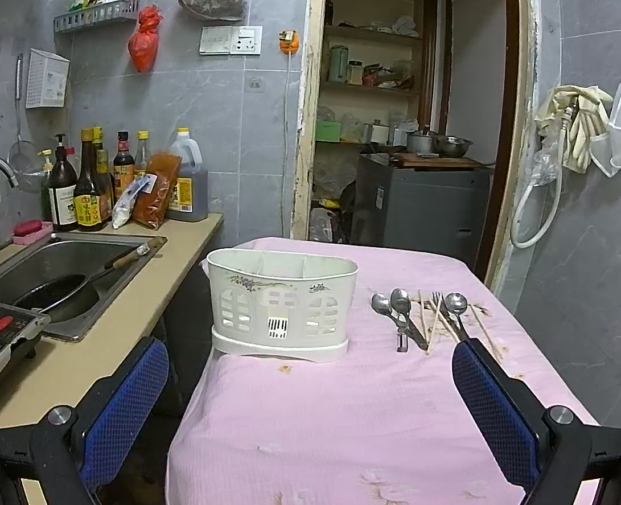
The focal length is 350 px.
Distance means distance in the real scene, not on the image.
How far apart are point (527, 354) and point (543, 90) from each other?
0.92m

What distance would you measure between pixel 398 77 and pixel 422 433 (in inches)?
87.81

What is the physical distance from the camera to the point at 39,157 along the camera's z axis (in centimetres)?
73.6

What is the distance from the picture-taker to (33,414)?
0.27 meters

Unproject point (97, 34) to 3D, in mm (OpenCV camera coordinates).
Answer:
(-652, -658, 765)

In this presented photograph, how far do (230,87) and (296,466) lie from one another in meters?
0.90

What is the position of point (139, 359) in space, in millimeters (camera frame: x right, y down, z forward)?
(-50, 32, 91)

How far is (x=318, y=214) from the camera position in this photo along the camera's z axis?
6.567 feet

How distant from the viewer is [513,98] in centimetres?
95.6

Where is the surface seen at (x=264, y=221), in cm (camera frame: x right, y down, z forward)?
(-13.5, -8.9, 101.9)

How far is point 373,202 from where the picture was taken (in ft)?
5.12

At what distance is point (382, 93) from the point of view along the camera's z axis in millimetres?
2131

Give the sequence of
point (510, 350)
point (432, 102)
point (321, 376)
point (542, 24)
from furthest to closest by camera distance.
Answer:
point (432, 102) → point (542, 24) → point (510, 350) → point (321, 376)

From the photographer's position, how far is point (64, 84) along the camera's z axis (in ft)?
2.35

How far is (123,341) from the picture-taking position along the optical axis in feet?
1.38

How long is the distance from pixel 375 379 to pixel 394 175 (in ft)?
3.47

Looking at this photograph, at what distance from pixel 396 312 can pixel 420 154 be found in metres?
1.21

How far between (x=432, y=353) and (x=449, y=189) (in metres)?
1.09

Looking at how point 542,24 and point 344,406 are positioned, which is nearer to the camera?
point 344,406

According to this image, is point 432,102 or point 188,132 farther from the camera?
point 432,102

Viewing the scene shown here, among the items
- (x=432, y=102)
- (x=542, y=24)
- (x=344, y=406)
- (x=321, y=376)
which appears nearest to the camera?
(x=344, y=406)

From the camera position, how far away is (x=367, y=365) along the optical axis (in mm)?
442

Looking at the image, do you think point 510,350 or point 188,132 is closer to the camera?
point 510,350
